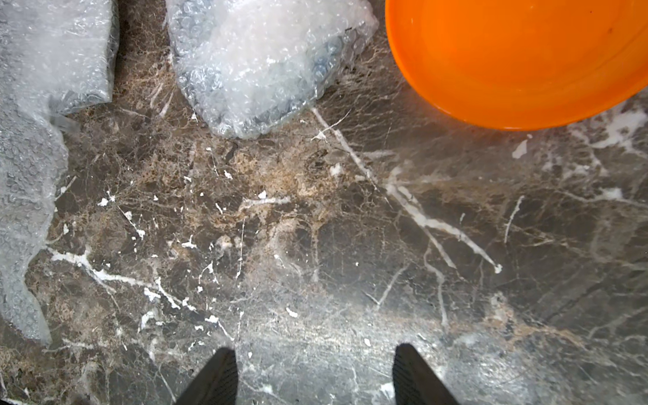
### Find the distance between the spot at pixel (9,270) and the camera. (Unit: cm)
32.8 cm

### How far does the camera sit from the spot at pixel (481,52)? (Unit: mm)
182 mm

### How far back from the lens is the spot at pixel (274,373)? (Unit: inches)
8.8 in

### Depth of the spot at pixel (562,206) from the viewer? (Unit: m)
0.171 m

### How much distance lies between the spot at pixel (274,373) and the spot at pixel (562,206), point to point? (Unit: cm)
21.7 cm

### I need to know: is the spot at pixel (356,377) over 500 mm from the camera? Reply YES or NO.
NO

